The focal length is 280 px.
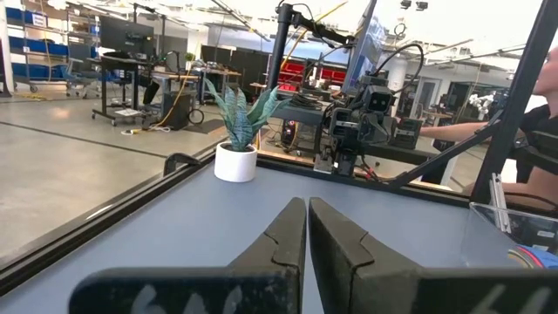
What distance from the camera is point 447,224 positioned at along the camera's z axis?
61.4 cm

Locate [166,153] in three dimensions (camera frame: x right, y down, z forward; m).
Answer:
(-1.353, -0.067, 3.301)

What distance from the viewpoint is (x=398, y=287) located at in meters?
0.040

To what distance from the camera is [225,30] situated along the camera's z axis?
16.172ft

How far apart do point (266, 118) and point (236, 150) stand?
10.6cm

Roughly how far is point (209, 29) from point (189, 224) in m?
5.236

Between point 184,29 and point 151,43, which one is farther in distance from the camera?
point 184,29

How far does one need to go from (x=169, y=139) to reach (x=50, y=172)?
1.568 meters

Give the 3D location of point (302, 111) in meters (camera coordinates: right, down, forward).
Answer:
(0.085, -0.192, 1.124)

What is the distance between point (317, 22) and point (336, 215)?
130.3 centimetres

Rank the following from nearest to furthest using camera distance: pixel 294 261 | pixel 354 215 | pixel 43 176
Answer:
pixel 294 261, pixel 354 215, pixel 43 176

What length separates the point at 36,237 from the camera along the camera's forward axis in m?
1.623

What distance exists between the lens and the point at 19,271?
0.307 metres

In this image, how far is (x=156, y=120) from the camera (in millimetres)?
4431

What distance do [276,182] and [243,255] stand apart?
2.079 feet

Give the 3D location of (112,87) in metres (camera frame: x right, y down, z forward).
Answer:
(-2.871, -1.219, 4.744)

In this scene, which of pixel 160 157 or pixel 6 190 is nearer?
pixel 6 190

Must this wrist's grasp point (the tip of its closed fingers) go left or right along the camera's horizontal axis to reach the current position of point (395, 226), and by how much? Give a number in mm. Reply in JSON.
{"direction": "right", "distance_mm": 218}

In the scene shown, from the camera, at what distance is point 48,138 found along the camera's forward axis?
321.1 centimetres

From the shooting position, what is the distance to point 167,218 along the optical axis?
463mm

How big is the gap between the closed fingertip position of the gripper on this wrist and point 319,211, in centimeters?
2.0

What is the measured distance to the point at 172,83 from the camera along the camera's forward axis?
4.632 m

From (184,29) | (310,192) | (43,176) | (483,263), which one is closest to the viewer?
(483,263)

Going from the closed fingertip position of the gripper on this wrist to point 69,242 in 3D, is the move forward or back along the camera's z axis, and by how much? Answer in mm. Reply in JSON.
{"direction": "forward", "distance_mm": 250}

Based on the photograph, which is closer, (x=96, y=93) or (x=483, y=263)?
(x=483, y=263)

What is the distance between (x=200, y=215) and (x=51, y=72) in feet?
19.372

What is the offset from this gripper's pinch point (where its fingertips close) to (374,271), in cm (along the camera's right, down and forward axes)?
(0.8, 0.3, -5.5)
